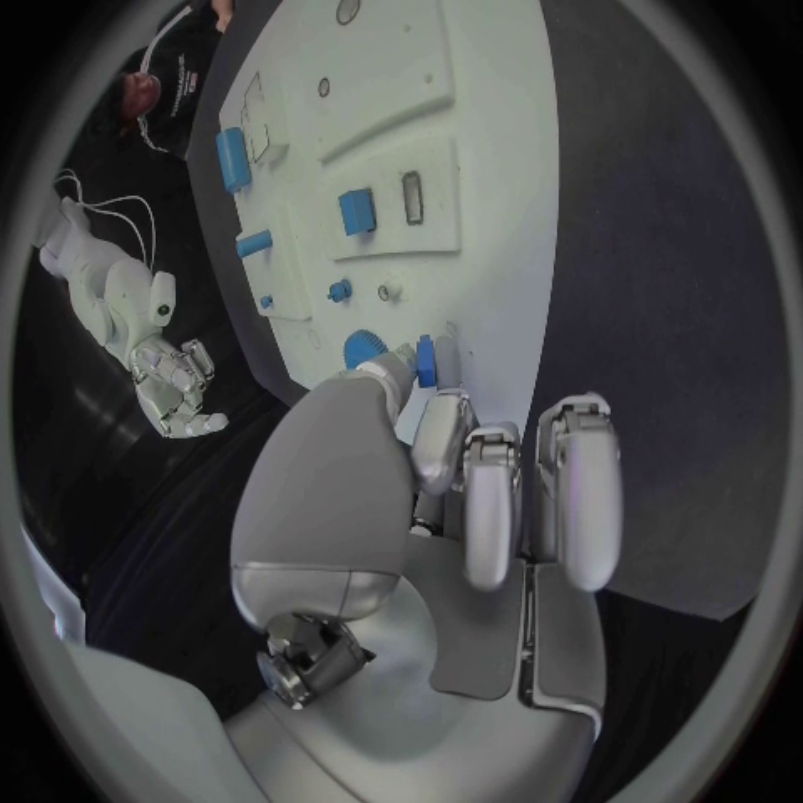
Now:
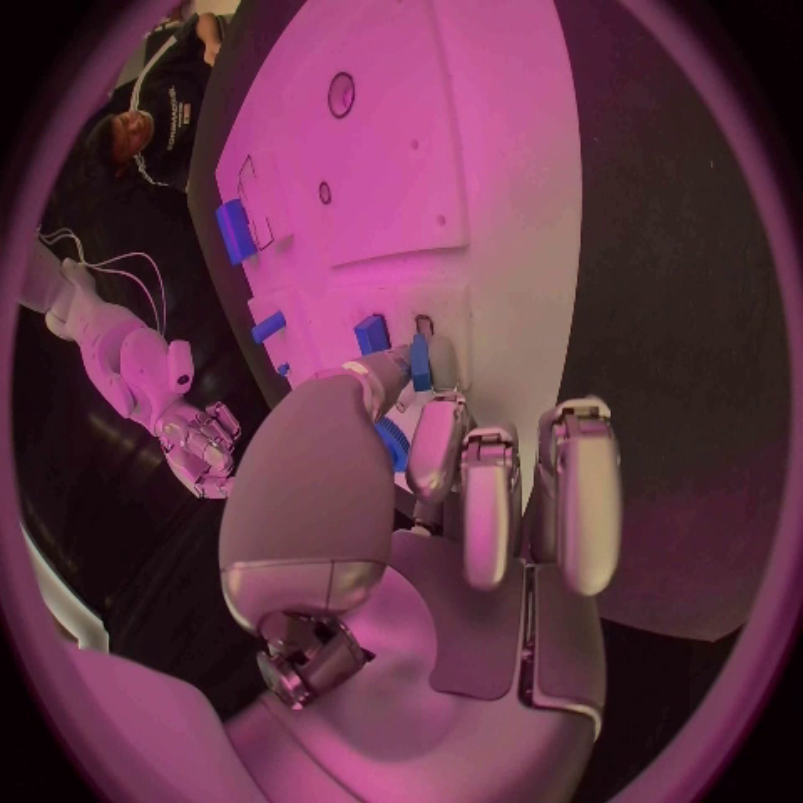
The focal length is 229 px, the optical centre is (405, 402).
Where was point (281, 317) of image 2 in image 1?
[268, 235]
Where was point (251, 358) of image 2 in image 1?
[238, 317]
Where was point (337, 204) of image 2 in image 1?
[334, 94]
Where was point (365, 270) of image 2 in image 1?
[355, 153]
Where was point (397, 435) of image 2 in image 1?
[380, 348]
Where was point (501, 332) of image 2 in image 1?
[491, 178]
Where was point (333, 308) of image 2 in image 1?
[320, 208]
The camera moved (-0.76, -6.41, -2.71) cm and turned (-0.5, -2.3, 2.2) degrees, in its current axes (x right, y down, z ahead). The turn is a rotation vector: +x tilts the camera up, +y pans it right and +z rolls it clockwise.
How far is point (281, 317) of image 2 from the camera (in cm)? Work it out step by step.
Same point in image 1: (268, 235)
Lens distortion: too large to triangulate
Depth by eye ≈ 22.5 cm
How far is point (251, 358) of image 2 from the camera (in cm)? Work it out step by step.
Same point in image 1: (238, 317)
Lens distortion: too large to triangulate
Depth by eye ≈ 47.8 cm
